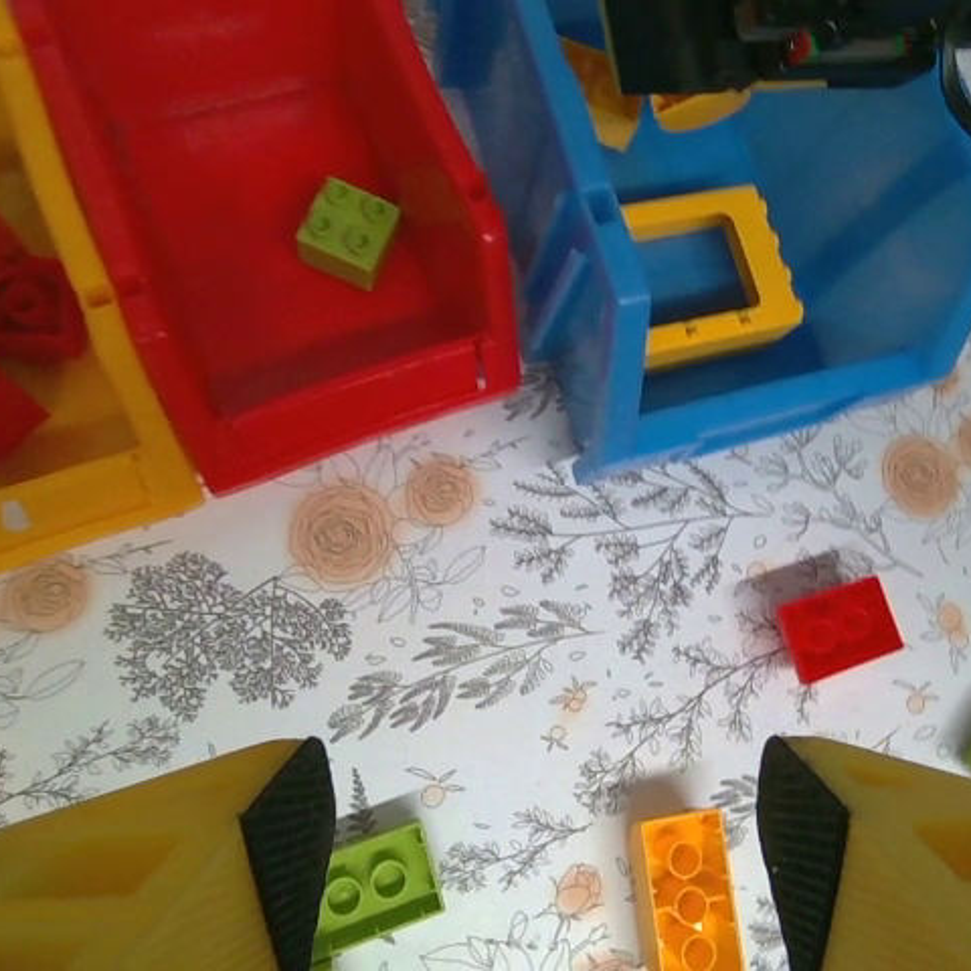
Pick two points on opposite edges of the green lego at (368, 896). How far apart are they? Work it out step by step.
Actual size: about 3.4 cm
Edge pixels: (342, 843), (386, 932)
Size in the image = sqrt((386 - 342)^2 + (932 - 843)^2) = 99 px
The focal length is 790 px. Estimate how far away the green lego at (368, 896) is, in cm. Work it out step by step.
Distance from the camera = focal length * actual size / size in the image = 790 * 3.4 / 99 = 27.1 cm
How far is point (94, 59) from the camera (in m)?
0.29
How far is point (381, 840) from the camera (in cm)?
27.5
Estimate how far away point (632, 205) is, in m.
0.33
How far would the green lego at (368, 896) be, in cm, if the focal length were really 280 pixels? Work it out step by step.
Distance from the camera = focal length * actual size / size in the image = 280 * 3.4 / 99 = 9.6 cm
